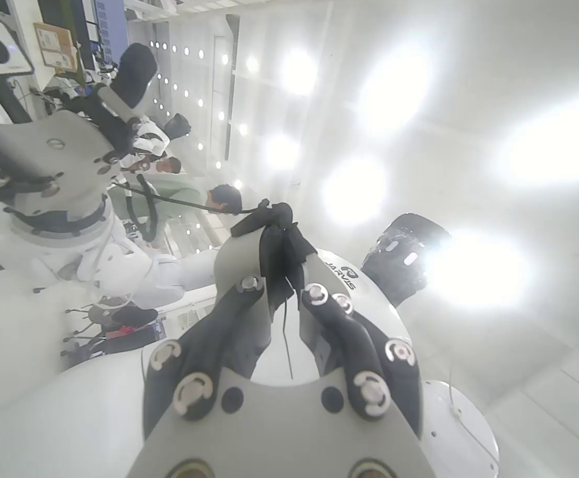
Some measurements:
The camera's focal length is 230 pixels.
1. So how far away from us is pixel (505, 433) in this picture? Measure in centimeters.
About 297.0 cm from the camera.
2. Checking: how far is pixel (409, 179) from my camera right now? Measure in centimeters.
Maybe 320.4 cm.
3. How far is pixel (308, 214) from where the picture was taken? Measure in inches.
Maybe 188.8 in.
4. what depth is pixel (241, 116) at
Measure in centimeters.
Pixel (241, 116) sits about 550.6 cm away.
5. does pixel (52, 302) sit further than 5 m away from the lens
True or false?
False.
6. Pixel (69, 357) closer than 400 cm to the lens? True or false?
True.
